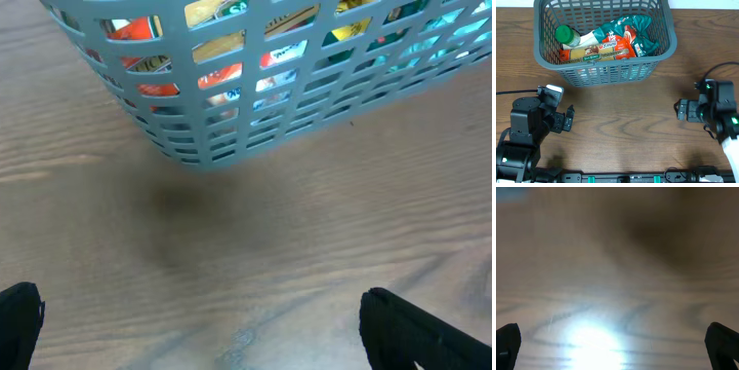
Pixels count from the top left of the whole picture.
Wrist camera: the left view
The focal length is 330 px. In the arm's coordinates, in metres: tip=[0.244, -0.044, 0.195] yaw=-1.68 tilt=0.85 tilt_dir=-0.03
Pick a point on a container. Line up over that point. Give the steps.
Container: pixel (281, 98)
Where the gripper would land: (219, 317)
Gap right in the picture: about 0.047 m
Gap up in the picture: about 0.137 m
Picture right, in the arm's axes = (cos(yaw), sin(yaw)) = (cos(-1.68), sin(-1.68)) = (-0.109, -0.994)
Picture up, in the arm's axes = (-sin(yaw), cos(yaw)) = (0.994, -0.109)
Move = gap right * picture right + gap up * picture up = 0.047 * (-0.109, -0.994) + 0.137 * (0.994, -0.109) = (0.131, -0.062) m
Goal = tip + move = (0.244, -0.044) + (0.131, -0.062) = (0.375, -0.106) m
Length of the move = sqrt(0.131^2 + (-0.062)^2) = 0.145 m
Lined up to begin with (within 0.02 m)? 0.145 >= 0.02, so no
